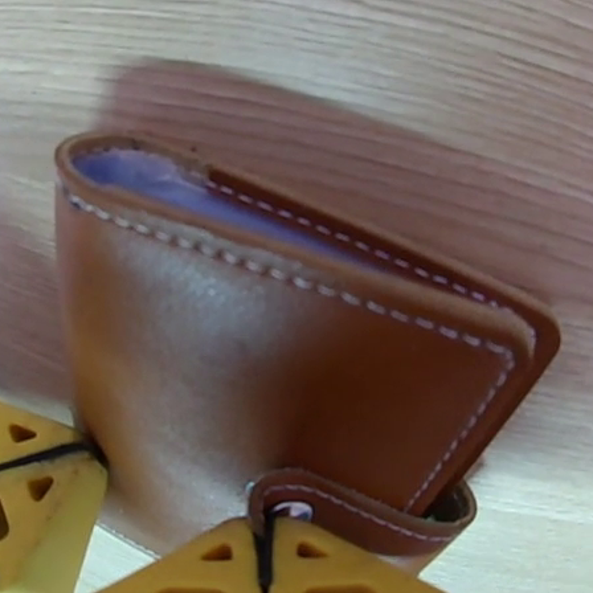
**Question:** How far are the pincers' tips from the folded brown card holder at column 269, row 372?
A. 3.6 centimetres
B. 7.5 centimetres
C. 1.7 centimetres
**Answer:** A. 3.6 centimetres

